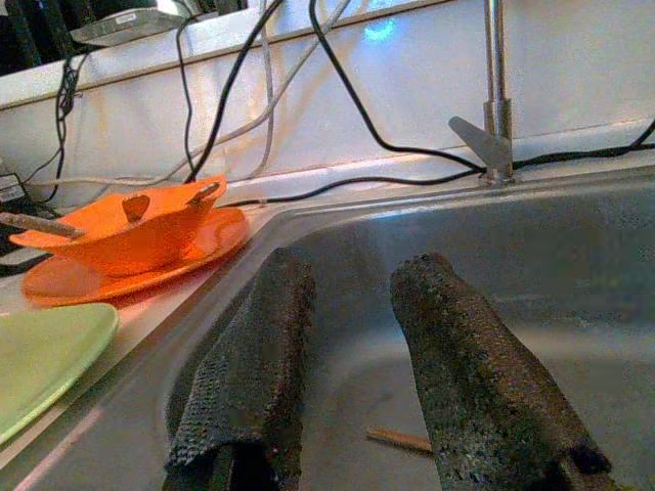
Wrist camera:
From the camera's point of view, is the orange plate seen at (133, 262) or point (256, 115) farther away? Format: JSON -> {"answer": "point (256, 115)"}
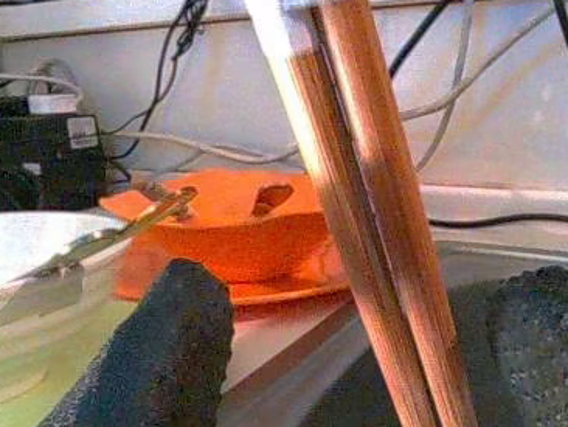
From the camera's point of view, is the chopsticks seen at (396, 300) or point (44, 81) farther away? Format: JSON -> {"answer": "point (44, 81)"}
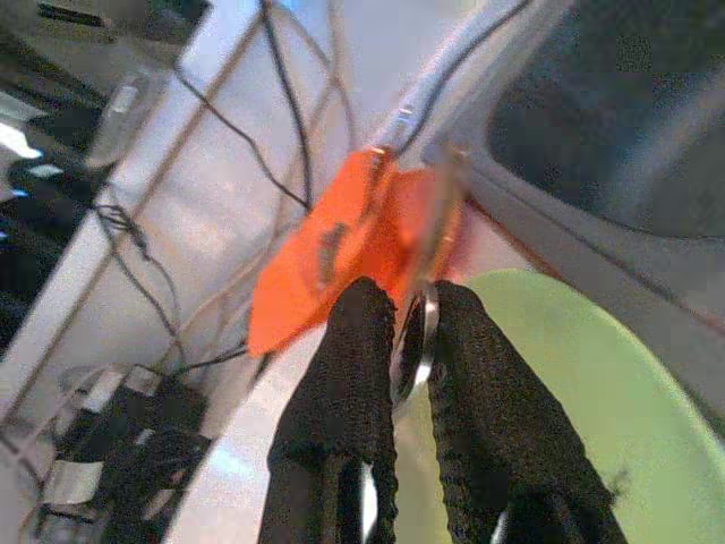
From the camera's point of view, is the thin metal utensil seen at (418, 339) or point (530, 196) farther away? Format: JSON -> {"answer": "point (530, 196)"}
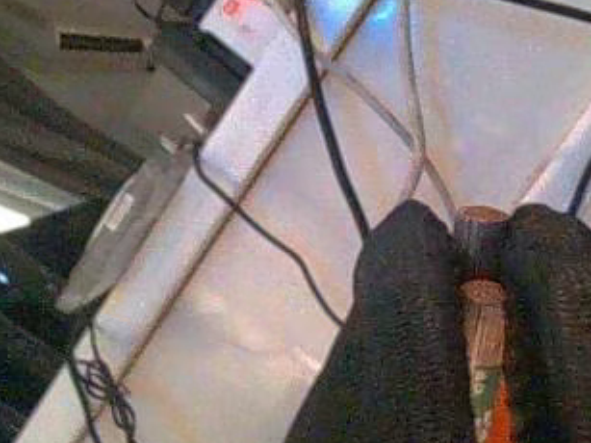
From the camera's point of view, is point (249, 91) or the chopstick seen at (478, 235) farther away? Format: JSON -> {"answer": "point (249, 91)"}
